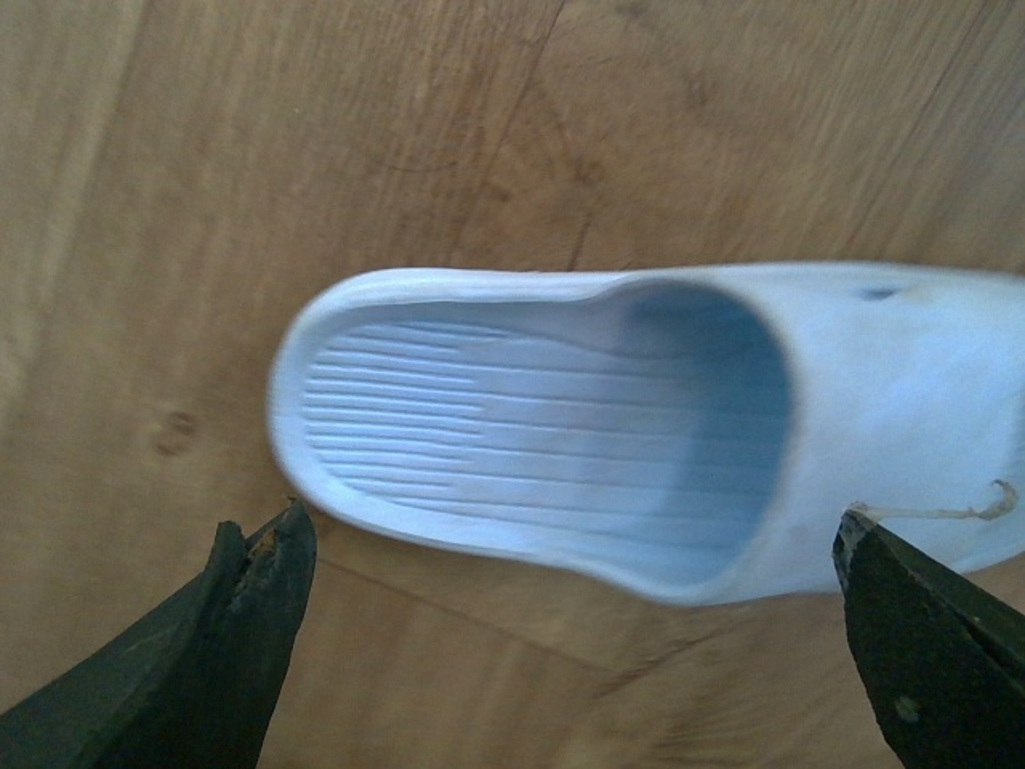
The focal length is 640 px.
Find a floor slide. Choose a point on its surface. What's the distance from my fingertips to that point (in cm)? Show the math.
Where the fingertips would meet: pixel (567, 527), depth: about 10.2 cm
Floor slide: pixel (545, 423), depth: about 19.2 cm
Ahead = object depth - fingertip depth = 19.2 - 10.2 = 9.0 cm
Right of the fingertips: about 0.1 cm
Down from the fingertips: about -1.2 cm
Total distance = sqrt(ahead^2 + right^2 + down^2) = sqrt(9.0^2 + 0.1^2 + (-1.2)^2) = 9.1 cm
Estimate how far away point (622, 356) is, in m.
0.186
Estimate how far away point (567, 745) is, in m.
0.241
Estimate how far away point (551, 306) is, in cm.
17.8
